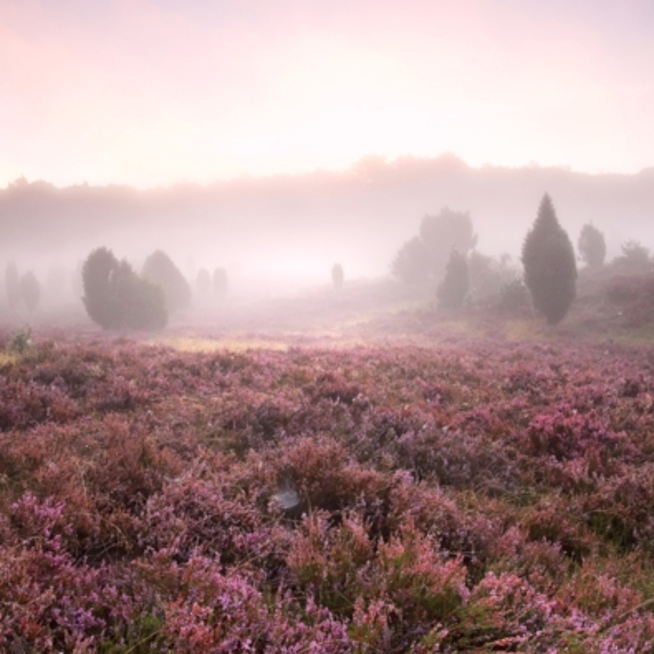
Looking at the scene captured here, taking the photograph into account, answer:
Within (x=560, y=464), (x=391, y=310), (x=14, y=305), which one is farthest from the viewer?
(x=14, y=305)

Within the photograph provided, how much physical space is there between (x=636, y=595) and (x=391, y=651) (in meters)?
2.00

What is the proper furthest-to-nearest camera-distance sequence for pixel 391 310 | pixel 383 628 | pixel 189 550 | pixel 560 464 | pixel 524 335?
pixel 391 310 → pixel 524 335 → pixel 560 464 → pixel 189 550 → pixel 383 628

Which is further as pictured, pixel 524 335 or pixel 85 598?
pixel 524 335

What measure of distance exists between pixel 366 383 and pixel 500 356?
7.58 m

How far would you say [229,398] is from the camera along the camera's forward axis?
737 centimetres

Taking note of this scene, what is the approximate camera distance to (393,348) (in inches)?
608

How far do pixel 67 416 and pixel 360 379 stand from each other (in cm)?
511

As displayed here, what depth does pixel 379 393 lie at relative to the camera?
26.5 ft

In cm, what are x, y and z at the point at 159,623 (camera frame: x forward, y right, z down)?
(251, -92, 162)

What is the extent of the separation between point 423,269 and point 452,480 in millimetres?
52861

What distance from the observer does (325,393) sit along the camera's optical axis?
774cm

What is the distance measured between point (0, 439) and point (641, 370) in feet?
47.6

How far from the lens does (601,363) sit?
549 inches

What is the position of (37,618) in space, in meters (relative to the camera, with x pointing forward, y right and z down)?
(2.38, -1.53, 1.54)

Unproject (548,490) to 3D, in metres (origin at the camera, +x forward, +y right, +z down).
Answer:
(5.23, 2.38, 1.78)

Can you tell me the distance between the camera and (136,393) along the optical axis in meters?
7.15

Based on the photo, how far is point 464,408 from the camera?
8.15 metres

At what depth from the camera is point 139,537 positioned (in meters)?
3.26

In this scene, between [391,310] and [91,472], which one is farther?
[391,310]

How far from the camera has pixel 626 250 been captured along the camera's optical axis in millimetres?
44356

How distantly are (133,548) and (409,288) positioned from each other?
54.0m
